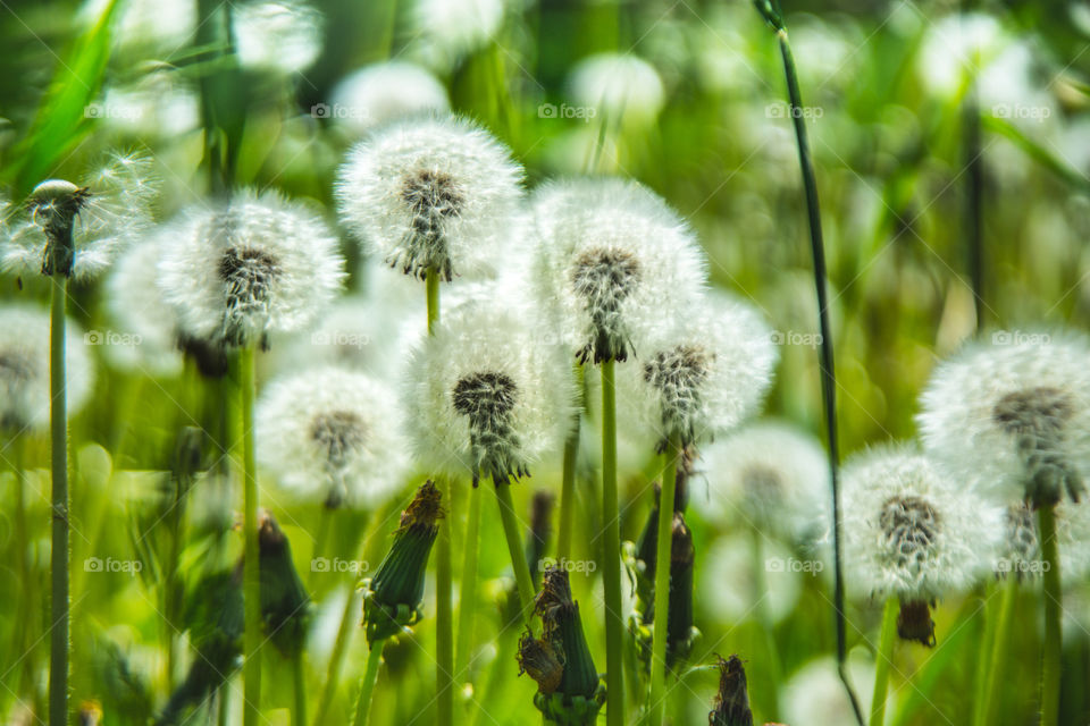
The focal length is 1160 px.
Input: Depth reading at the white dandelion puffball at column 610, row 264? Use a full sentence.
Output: The white dandelion puffball at column 610, row 264 lies at roughly 28.0 cm from the camera.
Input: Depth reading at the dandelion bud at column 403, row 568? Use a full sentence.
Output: The dandelion bud at column 403, row 568 lies at roughly 27.2 cm from the camera.
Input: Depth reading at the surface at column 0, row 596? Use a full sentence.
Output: The surface at column 0, row 596 lies at roughly 35.8 cm from the camera.
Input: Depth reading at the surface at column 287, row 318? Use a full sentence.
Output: The surface at column 287, row 318 lies at roughly 29.6 cm from the camera.
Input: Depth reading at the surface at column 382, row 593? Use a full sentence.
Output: The surface at column 382, row 593 lies at roughly 27.1 cm from the camera.
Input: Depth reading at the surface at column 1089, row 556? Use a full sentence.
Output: The surface at column 1089, row 556 lies at roughly 29.7 cm from the camera.
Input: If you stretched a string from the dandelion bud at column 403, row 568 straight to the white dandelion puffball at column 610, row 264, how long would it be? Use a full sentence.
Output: The actual distance between the dandelion bud at column 403, row 568 and the white dandelion puffball at column 610, row 264 is close to 8.8 cm.
